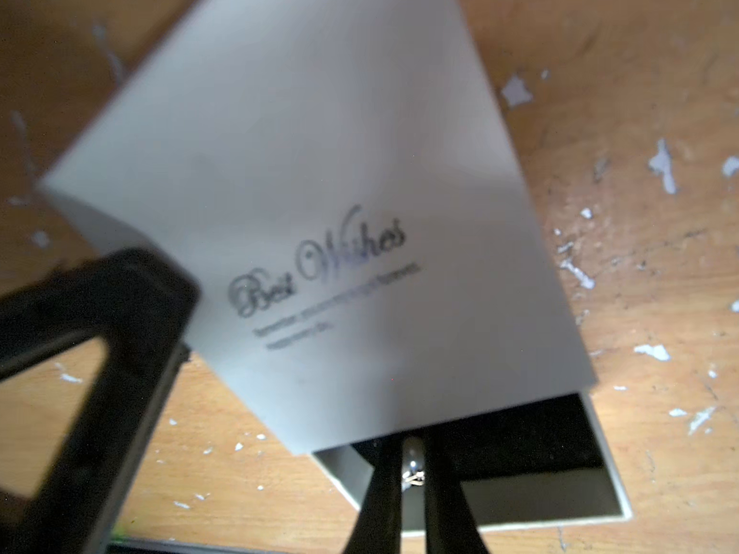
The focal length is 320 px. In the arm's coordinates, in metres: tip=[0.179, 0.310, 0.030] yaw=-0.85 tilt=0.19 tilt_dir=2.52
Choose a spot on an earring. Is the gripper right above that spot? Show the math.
Earring: at (413, 475)
Going straight down, the gripper lands at: (416, 451)
Offset right in the picture ≈ -0.001 m
Offset up in the picture ≈ -0.010 m
Picture right, in the arm's axes = (cos(yaw), sin(yaw)) = (cos(-0.85), sin(-0.85)) = (0.660, -0.751)
Picture up, in the arm's axes = (-sin(yaw), cos(yaw)) = (0.751, 0.660)
Move = offset right * picture right + offset up * picture up = -0.001 * (0.660, -0.751) + (-0.010) * (0.751, 0.660) = (-0.008, -0.006) m
Target = tip + move = (0.179, 0.310) + (-0.008, -0.006) = (0.171, 0.304) m
Length of the move = sqrt((-0.008)^2 + (-0.006)^2) = 0.010 m
Lined up (within 0.02 m)? 0.010 < 0.02, so yes
